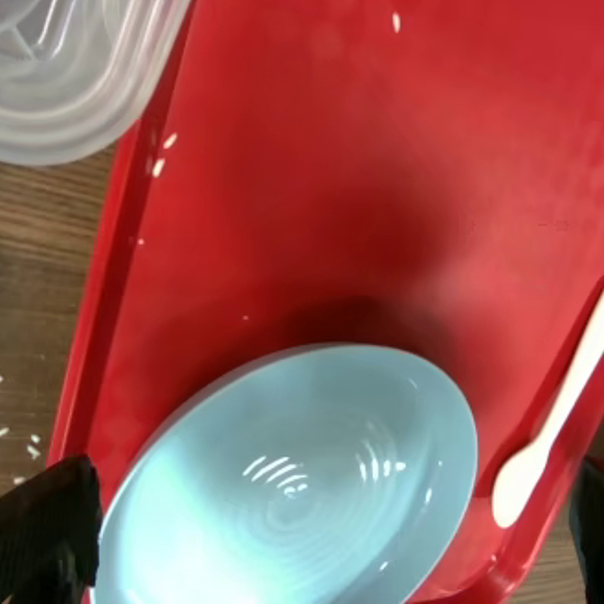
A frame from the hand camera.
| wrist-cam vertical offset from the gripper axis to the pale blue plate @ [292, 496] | 14.3 cm down |
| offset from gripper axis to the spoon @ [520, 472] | 10.5 cm right and 18.3 cm down |
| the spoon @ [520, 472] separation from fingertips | 28.4 cm |
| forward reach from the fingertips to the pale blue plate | 13.3 cm |
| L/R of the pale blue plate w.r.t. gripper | left |
